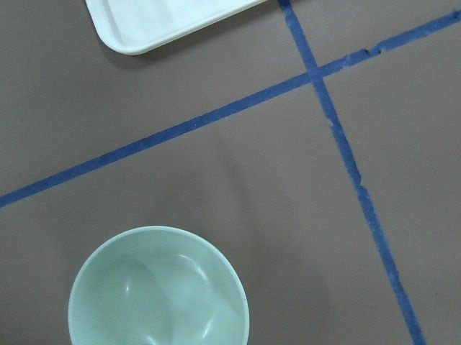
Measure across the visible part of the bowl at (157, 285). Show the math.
Physical size ≈ 12.6 cm
Edges: (73, 285), (241, 285)
Apparent size = 241 - 73 = 168 px
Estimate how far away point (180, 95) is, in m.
0.304
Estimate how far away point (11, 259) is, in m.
0.315
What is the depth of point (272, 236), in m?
0.294
